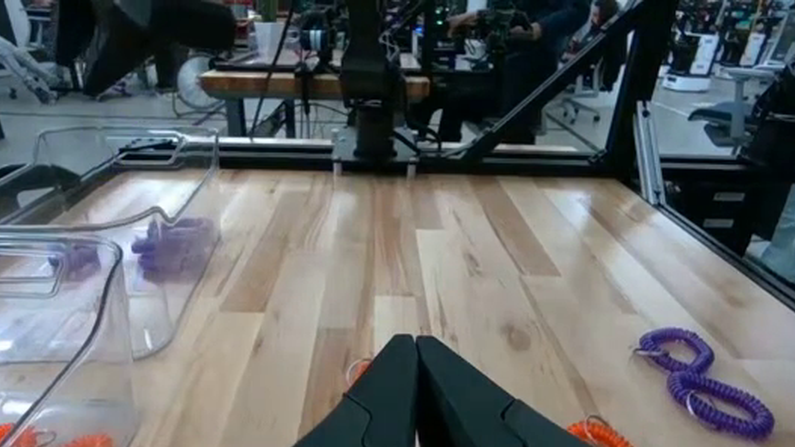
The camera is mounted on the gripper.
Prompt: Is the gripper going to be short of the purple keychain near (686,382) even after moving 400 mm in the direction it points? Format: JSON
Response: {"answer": false}

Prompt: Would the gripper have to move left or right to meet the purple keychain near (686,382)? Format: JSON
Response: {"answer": "right"}

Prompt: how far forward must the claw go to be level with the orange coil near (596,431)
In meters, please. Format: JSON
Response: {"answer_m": 0.132}

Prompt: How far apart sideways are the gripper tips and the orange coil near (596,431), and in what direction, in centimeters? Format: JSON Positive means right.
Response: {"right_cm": 11.2}

